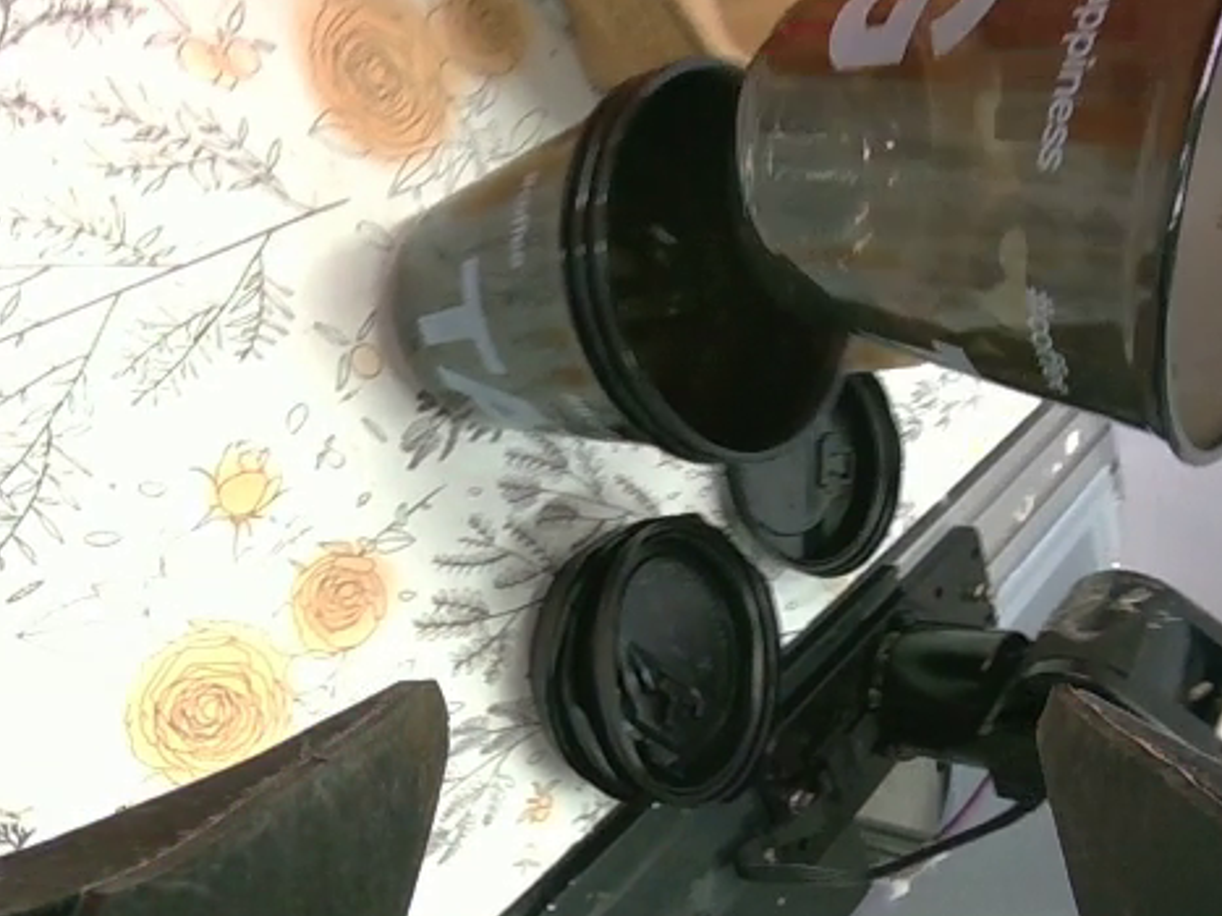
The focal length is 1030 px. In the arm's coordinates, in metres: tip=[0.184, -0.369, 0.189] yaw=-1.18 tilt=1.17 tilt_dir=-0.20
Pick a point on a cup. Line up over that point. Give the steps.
Cup: pixel (1045, 171)
Going straight down, the gripper lands at: (214, 656)
Gap right in the image ~ 0.029 m
Gap up in the image ~ 0.080 m
Image right, in the arm's axes = (cos(yaw), sin(yaw)) = (cos(-1.18), sin(-1.18)) = (0.381, -0.925)
Image up, in the arm's axes = (-sin(yaw), cos(yaw)) = (0.925, 0.381)
Move = gap right * image right + gap up * image up = 0.029 * (0.381, -0.925) + 0.080 * (0.925, 0.381) = (0.085, 0.004) m
New position = tip + move = (0.184, -0.369) + (0.085, 0.004) = (0.269, -0.365) m
Distance to move = sqrt(0.085**2 + 0.004**2) = 0.085 m
Already lined up (within 0.02 m)? 0.085 >= 0.02, so no
